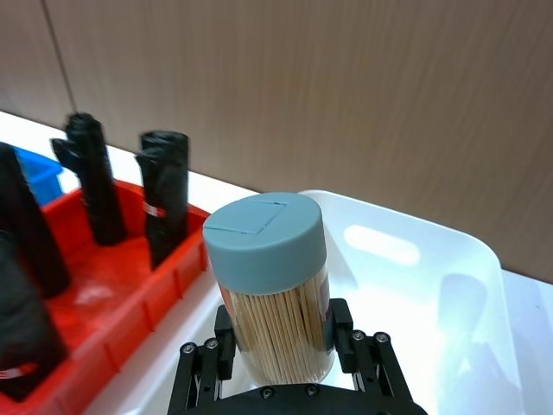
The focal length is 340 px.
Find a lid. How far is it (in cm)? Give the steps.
Position in the image: (263, 238)
Edge pixels: (209, 254), (323, 233)
Size in pixels = √((323 - 209)² + (254 - 233)²) = 116 px
True size ≈ 4.2 cm
Distance from the camera = focal length × true size / size in pixels = 340 × 4.2 / 116 = 12.3 cm
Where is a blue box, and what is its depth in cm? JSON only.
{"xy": [41, 170], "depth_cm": 45.3}
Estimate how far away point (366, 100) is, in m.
0.41
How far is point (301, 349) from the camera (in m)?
0.14
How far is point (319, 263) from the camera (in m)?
0.13
